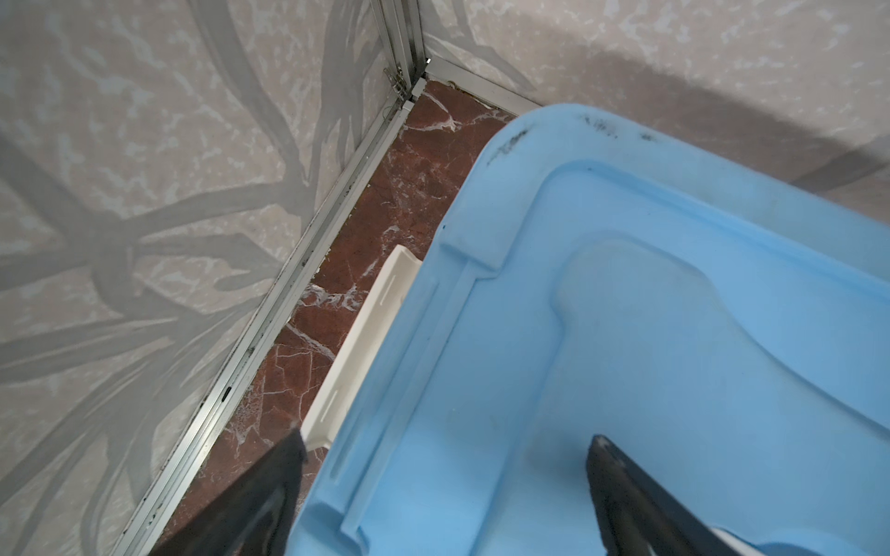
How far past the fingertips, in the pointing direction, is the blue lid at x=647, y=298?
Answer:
Something like 3.7 cm.
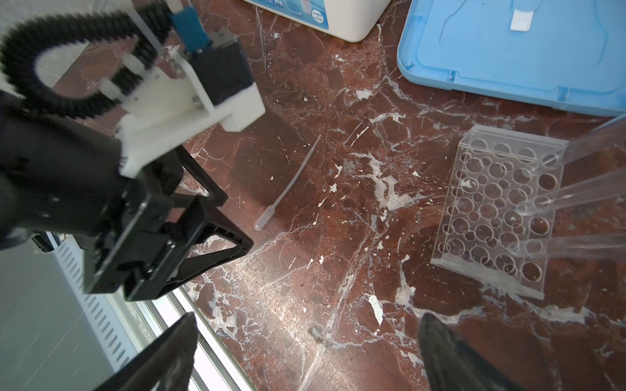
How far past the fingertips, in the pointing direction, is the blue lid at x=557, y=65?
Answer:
Something like 20.6 cm.
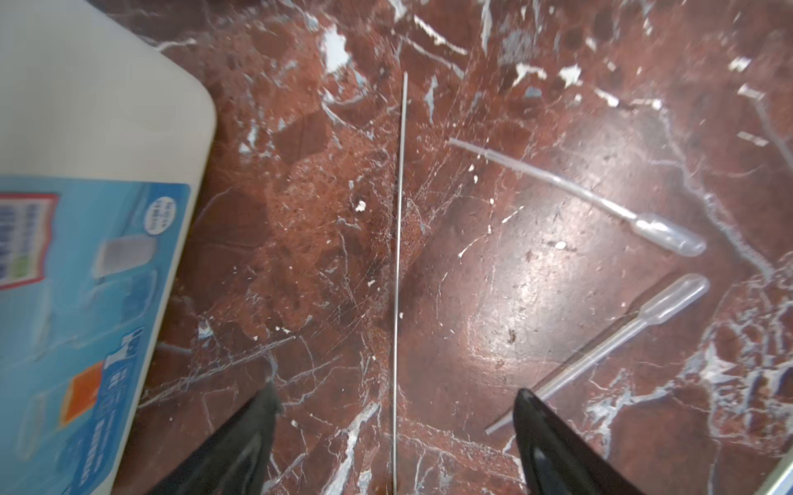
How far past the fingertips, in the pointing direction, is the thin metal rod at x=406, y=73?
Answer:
Something like 11.0 cm.
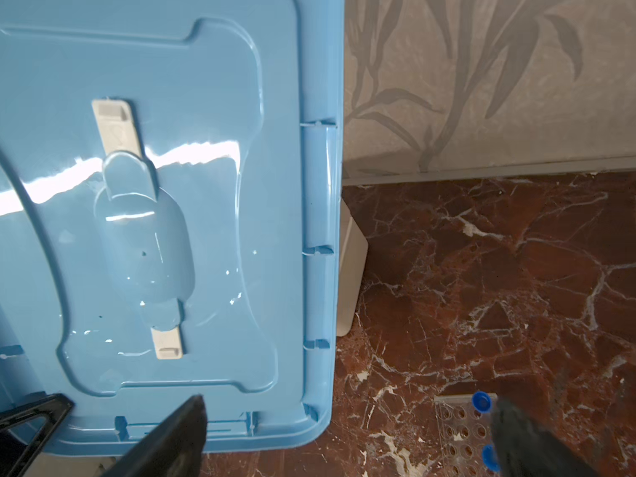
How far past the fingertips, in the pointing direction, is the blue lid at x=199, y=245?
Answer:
Something like 10.1 cm.
